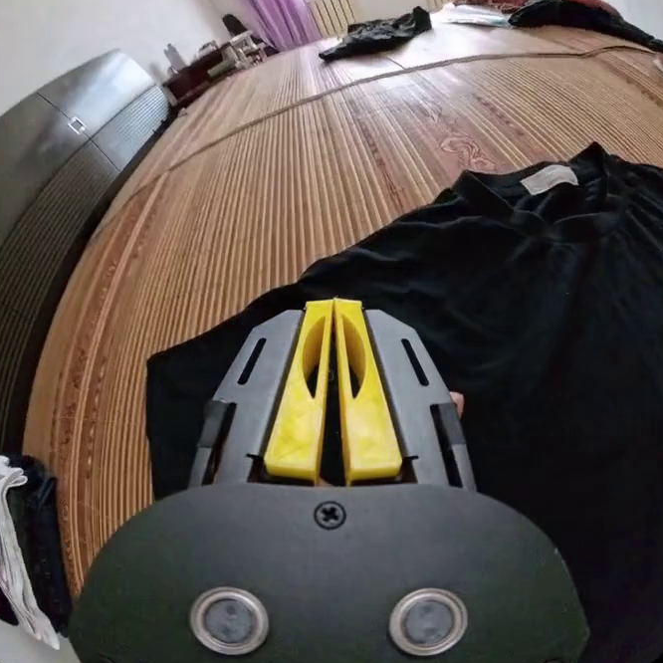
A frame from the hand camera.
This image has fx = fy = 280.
If I'm looking through this camera, how far away is the spot at pixel x=228, y=63?
approx. 49.4 inches
What depth does the camera see the spot at pixel x=146, y=138 at?
approx. 43.5 inches
Tell me: the spot at pixel x=105, y=199 or the spot at pixel x=133, y=124, which is nearer the camera?
the spot at pixel x=105, y=199
Which has the lower depth value, the spot at pixel x=189, y=103 or the spot at pixel x=94, y=445?
the spot at pixel x=94, y=445
Please verify whether the lens is less than 10 inches from the spot at pixel x=330, y=59.
no
For the log: distance between the spot at pixel x=146, y=138 and the spot at pixel x=189, y=103?
approx. 18.6 inches
